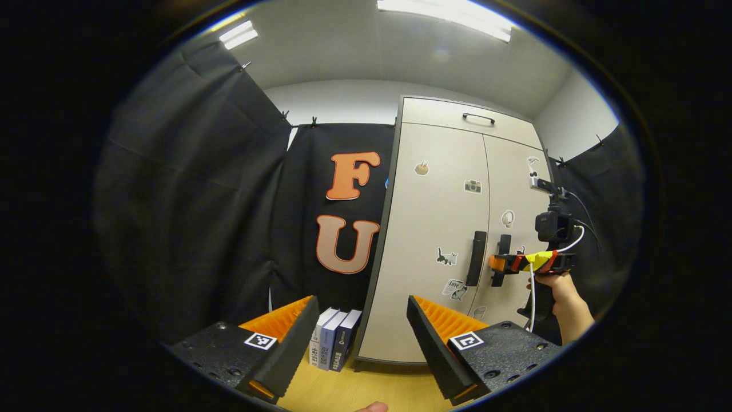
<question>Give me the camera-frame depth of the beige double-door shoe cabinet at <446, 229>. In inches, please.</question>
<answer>Close to 15.9 in.</answer>
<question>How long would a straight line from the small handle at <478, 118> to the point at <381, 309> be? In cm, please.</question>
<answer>Straight line: 72.5 cm.</answer>
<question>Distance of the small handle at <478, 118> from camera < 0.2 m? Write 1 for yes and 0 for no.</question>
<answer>0</answer>
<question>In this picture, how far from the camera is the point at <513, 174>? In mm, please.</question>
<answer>Maybe 396 mm.</answer>
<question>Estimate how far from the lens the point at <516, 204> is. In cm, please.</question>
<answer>Maybe 37.9 cm.</answer>
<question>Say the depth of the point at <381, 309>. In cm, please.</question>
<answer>The camera is 38.8 cm from the point at <381, 309>.</answer>
